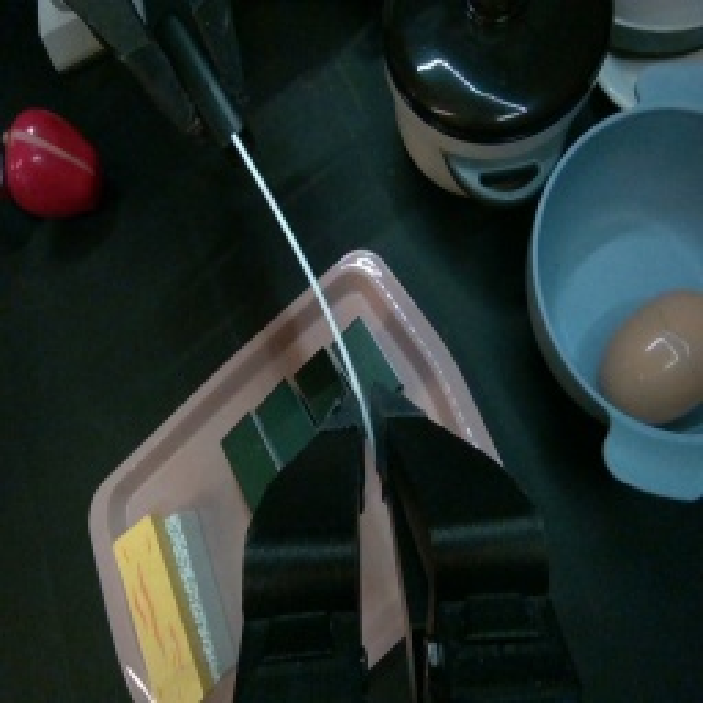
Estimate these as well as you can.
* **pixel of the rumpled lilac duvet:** not in the image
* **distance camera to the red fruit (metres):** 0.30
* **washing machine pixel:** not in view
